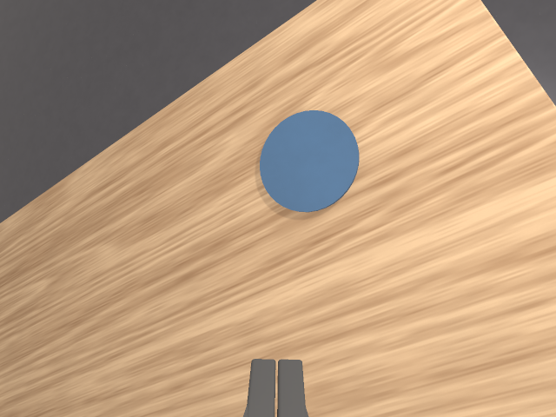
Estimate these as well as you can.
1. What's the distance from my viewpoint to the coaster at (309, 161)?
Along the camera's viewing axis, the coaster at (309, 161) is 32.9 cm out.
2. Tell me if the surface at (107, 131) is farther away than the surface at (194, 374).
Yes
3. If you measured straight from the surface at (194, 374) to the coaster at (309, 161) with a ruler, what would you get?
Between the surface at (194, 374) and the coaster at (309, 161), the distance is 25.1 cm.
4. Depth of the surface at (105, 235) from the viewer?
Seen from the camera, the surface at (105, 235) lies at a depth of 43.0 cm.
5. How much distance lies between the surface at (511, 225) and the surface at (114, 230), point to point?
The 3D distance between the surface at (511, 225) and the surface at (114, 230) comes to 41.7 cm.
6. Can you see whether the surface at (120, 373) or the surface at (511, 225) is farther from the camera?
As for the surface at (120, 373) and the surface at (511, 225), the farther away is the surface at (120, 373).
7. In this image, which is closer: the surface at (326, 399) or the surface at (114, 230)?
From the camera's viewpoint, the closer of the surface at (326, 399) and the surface at (114, 230) is the surface at (326, 399).
